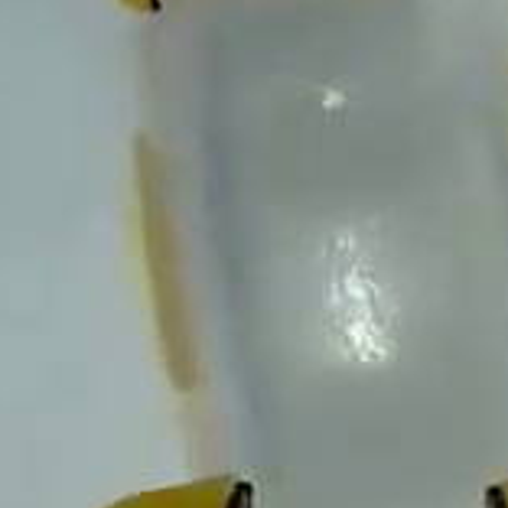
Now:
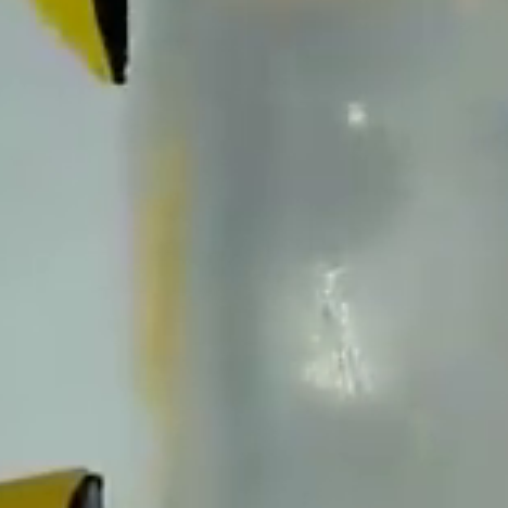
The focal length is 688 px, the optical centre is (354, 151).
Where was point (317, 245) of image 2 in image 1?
[308, 231]
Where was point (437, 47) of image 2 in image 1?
[396, 25]
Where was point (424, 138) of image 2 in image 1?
[395, 115]
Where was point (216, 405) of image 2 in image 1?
[235, 394]
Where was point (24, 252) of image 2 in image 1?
[35, 278]
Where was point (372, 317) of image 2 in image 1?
[369, 291]
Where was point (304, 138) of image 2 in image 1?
[281, 131]
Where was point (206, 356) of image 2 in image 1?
[220, 350]
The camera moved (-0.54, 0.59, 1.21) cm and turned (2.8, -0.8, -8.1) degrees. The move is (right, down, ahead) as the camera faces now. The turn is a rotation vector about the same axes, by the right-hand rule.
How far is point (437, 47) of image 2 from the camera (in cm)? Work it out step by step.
In image 1: (396, 25)
Lens distortion: small
With the camera's turn undone = (396, 25) rotated by (-2.8, 0.8, 8.1) degrees = (420, 67)
Shift in y = 67 - 47 = 20 px
Pixels from centre = 67 - 151 = -84 px
Depth = (focal length * move down - pixels from centre * move ahead) / shift = (688 * 0.59 - (-84) * 1.21) / 20 = (405.92 - (-101.64)) / 20 = 507.56 / 20 = 25.4 cm
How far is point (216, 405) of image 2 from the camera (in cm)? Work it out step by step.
In image 1: (235, 394)
Lens distortion: too large to triangulate
Estimated depth: about 20.7 cm
